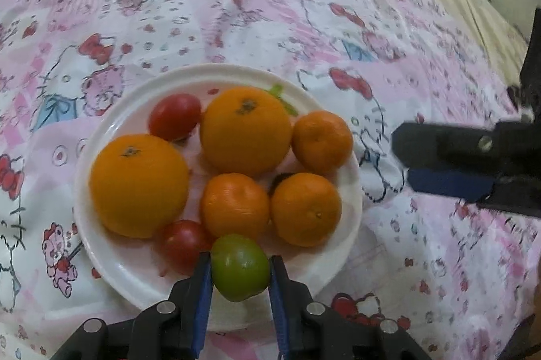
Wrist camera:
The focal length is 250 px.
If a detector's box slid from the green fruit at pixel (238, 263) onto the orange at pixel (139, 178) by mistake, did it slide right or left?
left
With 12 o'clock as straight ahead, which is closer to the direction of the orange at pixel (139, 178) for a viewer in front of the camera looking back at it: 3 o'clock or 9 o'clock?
3 o'clock
